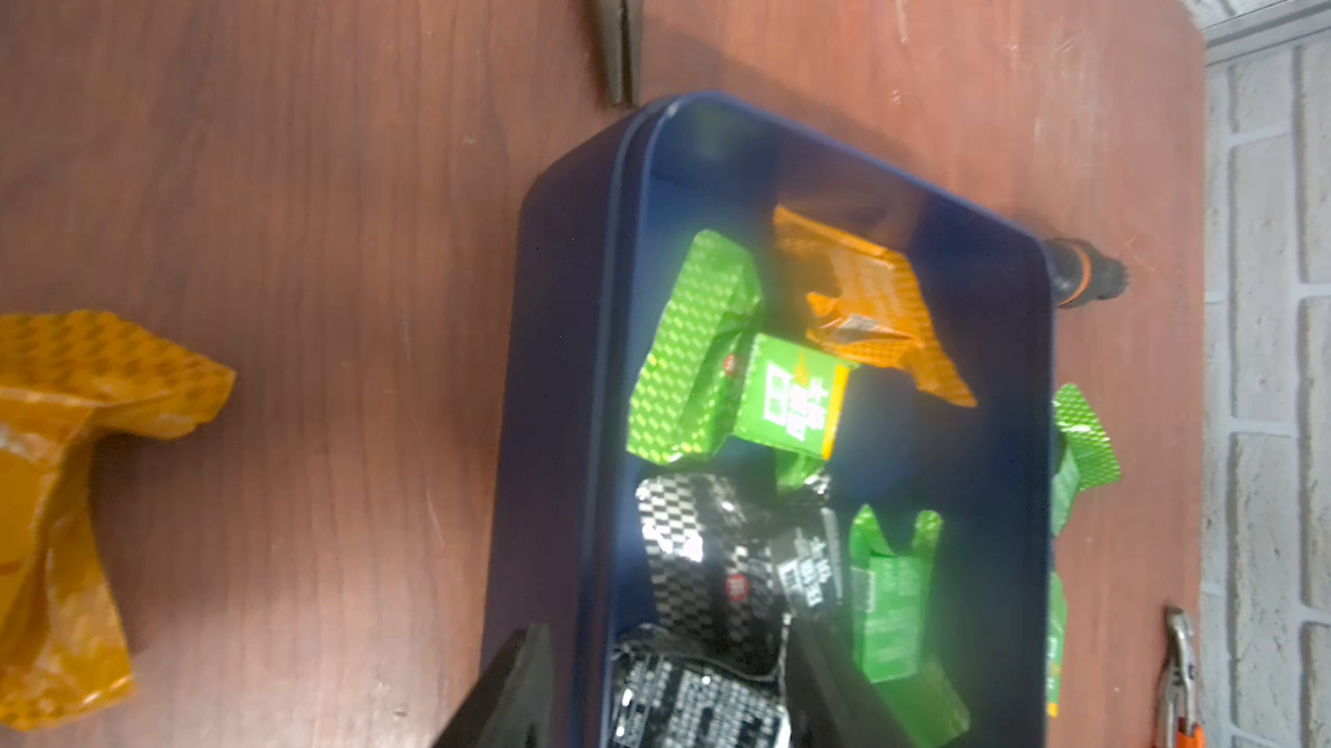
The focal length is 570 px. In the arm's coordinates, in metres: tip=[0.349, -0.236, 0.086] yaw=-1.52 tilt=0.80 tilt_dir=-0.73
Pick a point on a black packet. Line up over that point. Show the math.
Black packet: pixel (710, 564)
Spot straight below the gripper: (614, 597)
Offset right in the image ≈ 0.051 m
Offset up in the image ≈ -0.014 m, ignoring height (the point only appears above the landing spot because of the viewpoint)
Image right, in the arm's axes = (cos(yaw), sin(yaw)) = (cos(-1.52), sin(-1.52)) = (0.051, -0.999)
Image up, in the arm's axes = (-sin(yaw), cos(yaw)) = (0.999, 0.051)
Move = offset right · image right + offset up · image up = 0.051 · (0.051, -0.999) + (-0.014) · (0.999, 0.051) = (-0.011, -0.052) m
New position = tip + move = (0.349, -0.236) + (-0.011, -0.052) = (0.338, -0.288) m
Distance to move = √((-0.011)² + (-0.052)²) = 0.053 m
Already lined up (within 0.02 m)? 0.053 ≥ 0.02, so no
